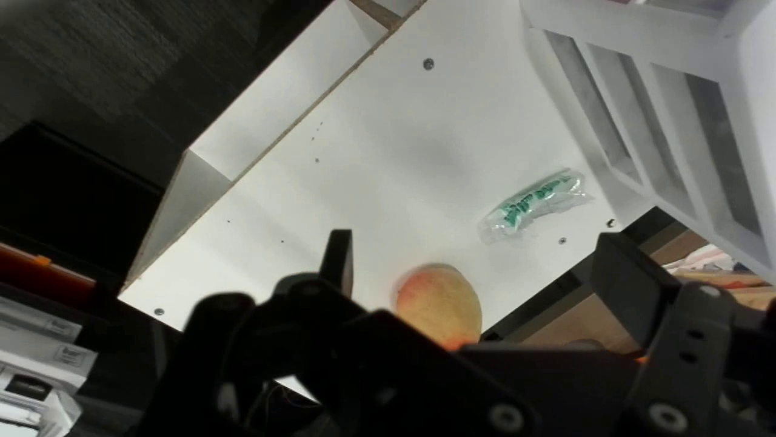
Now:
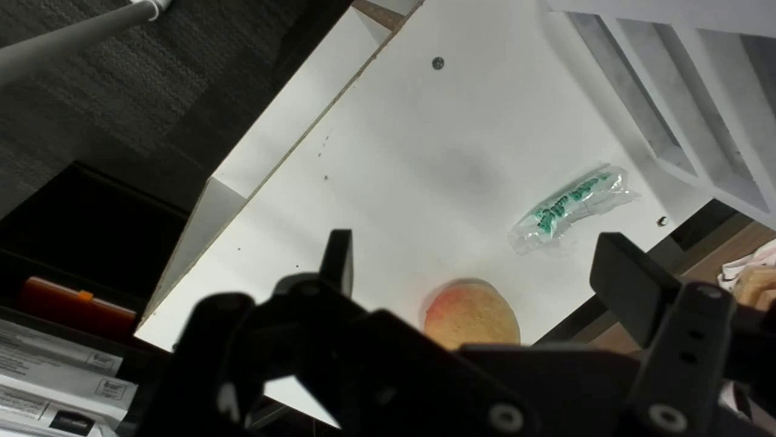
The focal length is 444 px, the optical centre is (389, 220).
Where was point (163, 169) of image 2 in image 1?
[129, 137]
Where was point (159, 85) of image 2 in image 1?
[130, 49]
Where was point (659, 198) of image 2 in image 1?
[610, 202]
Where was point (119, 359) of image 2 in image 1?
[78, 327]
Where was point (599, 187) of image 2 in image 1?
[560, 188]
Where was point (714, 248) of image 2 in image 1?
[653, 251]
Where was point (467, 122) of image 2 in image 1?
[450, 120]
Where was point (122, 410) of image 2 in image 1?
[81, 377]
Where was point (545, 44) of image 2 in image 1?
[524, 56]
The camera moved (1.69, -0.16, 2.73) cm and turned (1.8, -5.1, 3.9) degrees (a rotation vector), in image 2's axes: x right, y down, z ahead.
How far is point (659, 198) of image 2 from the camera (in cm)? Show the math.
Same point in image 1: (610, 202)
Lens distortion: small
Corrected for the turn = (610, 202) rotated by (-1.8, 5.1, -3.9) degrees = (660, 198)
Disparity in x = 660 - 659 = 1 px, too small to triangulate
Estimated depth ≈ 37.0 cm
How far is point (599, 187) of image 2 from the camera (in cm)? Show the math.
Same point in image 1: (560, 188)
Lens distortion: small
Corrected for the turn = (560, 188) rotated by (-1.8, 5.1, -3.9) degrees = (604, 188)
Disparity in x = 604 - 599 = 5 px, too small to triangulate
Estimated depth ≈ 32.6 cm
